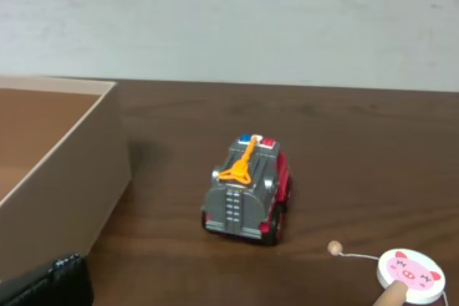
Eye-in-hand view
Prompt: To look directly at the pig-face rattle drum, should a person facing the camera head-on turn left or right?
Response: left

Prompt: If this photo were mirrored left-to-right, would the pig-face rattle drum then appear to the right of the red toy truck?
Response: no

